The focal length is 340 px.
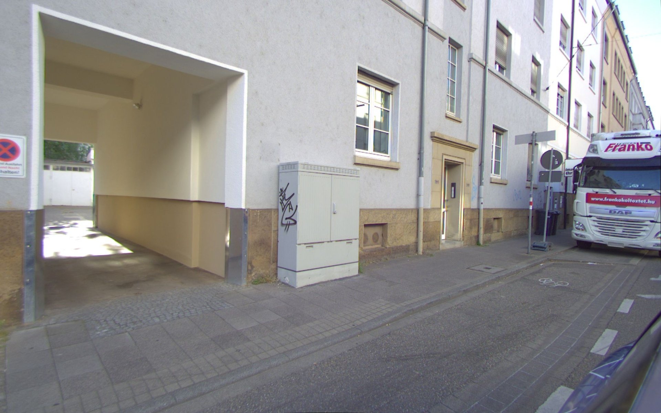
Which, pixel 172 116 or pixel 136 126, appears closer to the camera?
pixel 172 116

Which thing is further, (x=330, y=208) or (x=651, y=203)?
(x=651, y=203)

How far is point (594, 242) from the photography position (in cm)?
1158

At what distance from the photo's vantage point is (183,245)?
667 cm

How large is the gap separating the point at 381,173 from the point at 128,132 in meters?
6.99

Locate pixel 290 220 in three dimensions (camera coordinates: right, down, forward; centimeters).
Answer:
(-54, 27, 526)

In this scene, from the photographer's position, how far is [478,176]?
10.6 metres

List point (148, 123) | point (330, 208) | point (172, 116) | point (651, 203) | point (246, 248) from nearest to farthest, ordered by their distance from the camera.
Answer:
point (246, 248), point (330, 208), point (172, 116), point (148, 123), point (651, 203)

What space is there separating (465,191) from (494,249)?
1.79 meters

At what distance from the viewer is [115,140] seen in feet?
34.0

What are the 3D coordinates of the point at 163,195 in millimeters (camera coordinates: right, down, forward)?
(-3448, -146, 7258)

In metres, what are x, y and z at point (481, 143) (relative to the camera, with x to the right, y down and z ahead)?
(4.87, -1.80, 10.74)

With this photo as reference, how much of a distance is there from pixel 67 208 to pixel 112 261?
18.6 meters

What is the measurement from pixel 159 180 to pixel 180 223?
4.36 feet

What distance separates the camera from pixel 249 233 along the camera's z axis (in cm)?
508

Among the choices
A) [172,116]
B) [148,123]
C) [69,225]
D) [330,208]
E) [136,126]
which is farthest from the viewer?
[69,225]

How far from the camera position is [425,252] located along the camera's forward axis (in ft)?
27.9

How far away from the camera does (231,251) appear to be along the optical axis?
5.21 metres

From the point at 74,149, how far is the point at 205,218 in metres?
40.2

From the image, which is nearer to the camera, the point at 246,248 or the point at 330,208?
the point at 246,248

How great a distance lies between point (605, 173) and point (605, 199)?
820 millimetres

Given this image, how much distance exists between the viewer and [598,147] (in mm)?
10829

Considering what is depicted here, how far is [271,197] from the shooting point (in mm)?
5462
